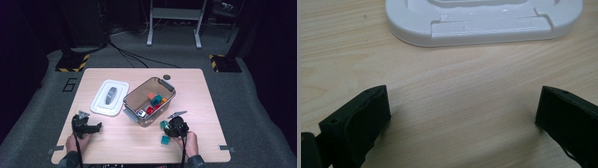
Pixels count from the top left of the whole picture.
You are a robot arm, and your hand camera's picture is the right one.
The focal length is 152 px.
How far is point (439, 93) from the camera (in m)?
0.104
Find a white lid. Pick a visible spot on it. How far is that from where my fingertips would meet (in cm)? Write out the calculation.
Where the fingertips would meet: at (463, 92), depth ≈ 11.2 cm
White lid: at (483, 21), depth ≈ 11.9 cm
Forward = object depth - fingertip depth = 11.9 - 11.2 = 0.7 cm
Right of the fingertips ≈ 1.7 cm
Down from the fingertips ≈ -5.6 cm
Distance = √(forward² + right² + down²) = √(0.7² + 1.7² + (-5.6)²) = 5.9 cm
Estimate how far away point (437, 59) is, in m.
0.116
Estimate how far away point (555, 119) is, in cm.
7.3
